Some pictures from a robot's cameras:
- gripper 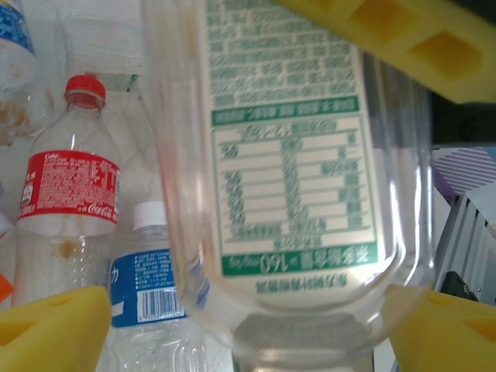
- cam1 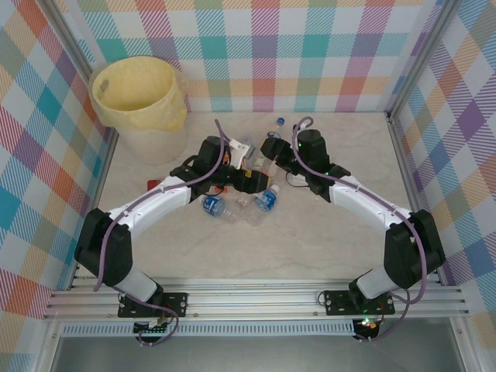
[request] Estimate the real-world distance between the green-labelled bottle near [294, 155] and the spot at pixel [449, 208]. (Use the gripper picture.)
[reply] Approximately 63.2 cm.
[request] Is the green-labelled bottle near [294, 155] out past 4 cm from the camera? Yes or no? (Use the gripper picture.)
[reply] Yes.
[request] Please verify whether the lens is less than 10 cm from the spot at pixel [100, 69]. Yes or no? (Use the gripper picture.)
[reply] No.
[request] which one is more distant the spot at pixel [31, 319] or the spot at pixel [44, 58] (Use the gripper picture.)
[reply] The spot at pixel [44, 58] is farther.
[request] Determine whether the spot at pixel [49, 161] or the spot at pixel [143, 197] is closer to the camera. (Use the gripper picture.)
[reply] The spot at pixel [49, 161].
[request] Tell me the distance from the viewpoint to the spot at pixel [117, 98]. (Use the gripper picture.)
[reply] Roughly 30.6 cm.
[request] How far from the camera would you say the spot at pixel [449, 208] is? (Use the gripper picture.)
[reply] The depth is 56.5 cm.
